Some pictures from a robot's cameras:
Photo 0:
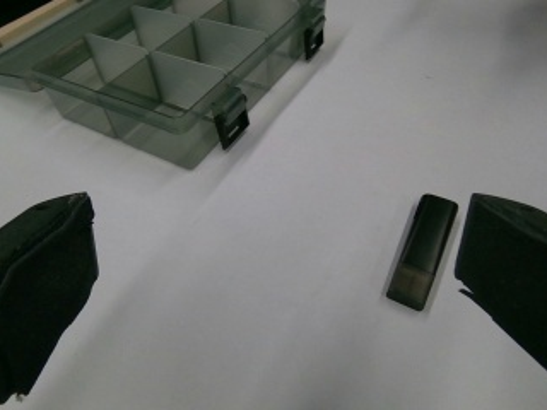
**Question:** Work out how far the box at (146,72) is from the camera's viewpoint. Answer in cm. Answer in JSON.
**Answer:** {"answer_cm": 24.3}

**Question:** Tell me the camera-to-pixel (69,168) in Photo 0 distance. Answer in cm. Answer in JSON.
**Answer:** {"answer_cm": 23.1}

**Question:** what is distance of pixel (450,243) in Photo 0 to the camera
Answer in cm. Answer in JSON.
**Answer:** {"answer_cm": 18.9}

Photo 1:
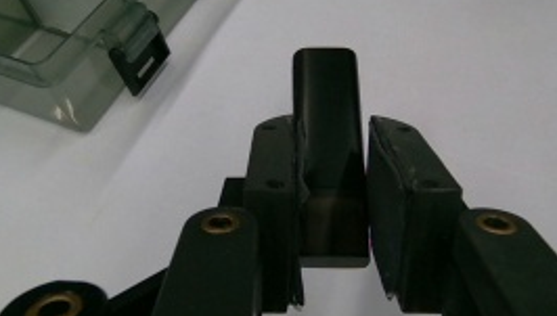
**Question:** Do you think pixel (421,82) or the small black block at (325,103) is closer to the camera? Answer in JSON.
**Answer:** {"answer": "small black block at (325,103)"}

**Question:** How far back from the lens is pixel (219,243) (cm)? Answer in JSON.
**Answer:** {"answer_cm": 6.9}

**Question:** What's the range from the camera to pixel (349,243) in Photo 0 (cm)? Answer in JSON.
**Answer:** {"answer_cm": 19.0}

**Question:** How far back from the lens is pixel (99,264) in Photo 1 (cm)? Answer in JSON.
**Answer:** {"answer_cm": 15.8}

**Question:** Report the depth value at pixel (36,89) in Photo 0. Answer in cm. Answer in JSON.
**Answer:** {"answer_cm": 25.1}

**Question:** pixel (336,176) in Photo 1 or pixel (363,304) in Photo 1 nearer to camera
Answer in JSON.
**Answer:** {"answer": "pixel (336,176) in Photo 1"}

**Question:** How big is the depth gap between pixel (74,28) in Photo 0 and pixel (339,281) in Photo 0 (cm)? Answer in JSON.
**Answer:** {"answer_cm": 17.0}

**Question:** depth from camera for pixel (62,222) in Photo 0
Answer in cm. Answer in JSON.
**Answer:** {"answer_cm": 7.5}

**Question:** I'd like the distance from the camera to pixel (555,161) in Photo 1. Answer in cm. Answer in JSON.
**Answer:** {"answer_cm": 16.8}

